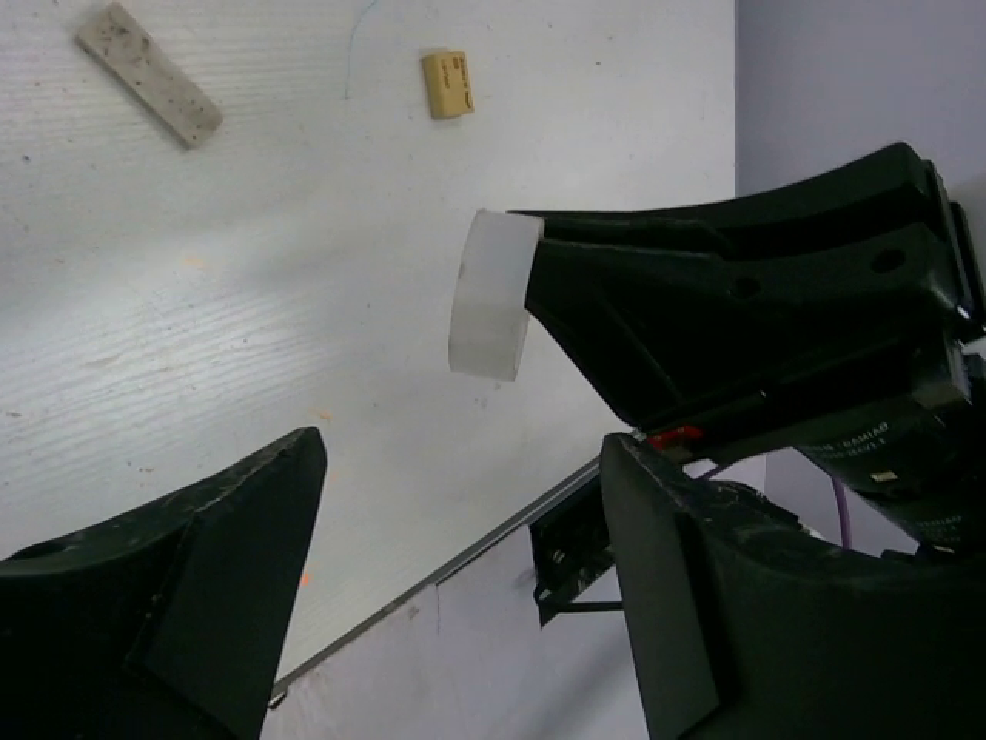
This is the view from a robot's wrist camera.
Input: How far apart are the jaw tips and the small pale block at column 114, row 39? Don't use digits.
Output: two hundred fourteen millimetres
